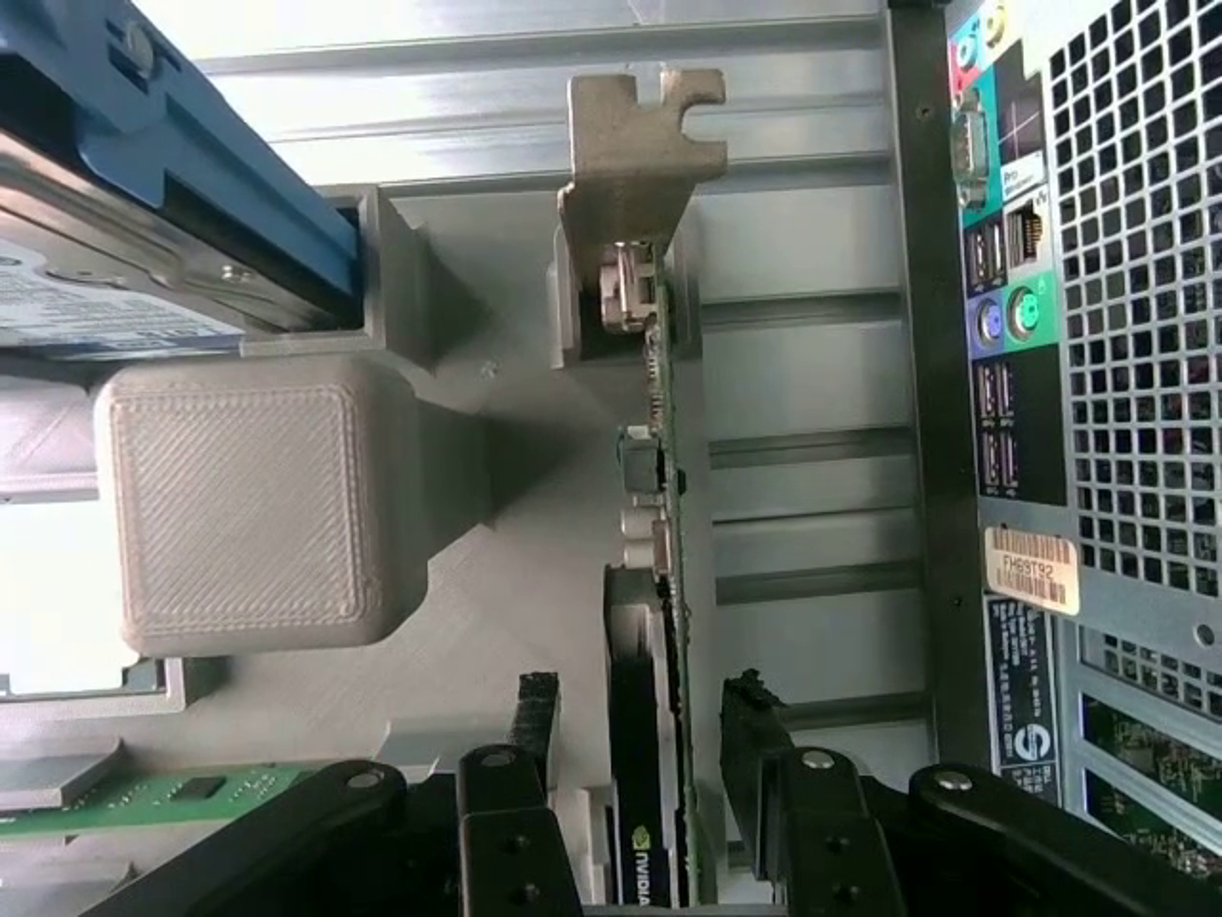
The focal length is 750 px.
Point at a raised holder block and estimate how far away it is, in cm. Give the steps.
Position in the image: (249, 495)
Endpoints: (286, 358), (306, 648)
Size in the image = √((306 − 286)² + (648 − 358)²) = 291 px
True size ≈ 2.8 cm
Distance = focal length × true size ÷ size in the image = 750 × 2.8 ÷ 291 = 7.2 cm
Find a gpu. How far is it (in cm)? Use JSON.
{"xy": [644, 633], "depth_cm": 13.9}
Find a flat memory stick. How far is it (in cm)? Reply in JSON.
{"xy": [136, 793], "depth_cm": 19.5}
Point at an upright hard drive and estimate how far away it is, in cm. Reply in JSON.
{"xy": [115, 287], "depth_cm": 12.5}
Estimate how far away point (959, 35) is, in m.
0.193
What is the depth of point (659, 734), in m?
0.138
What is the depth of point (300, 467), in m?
0.071
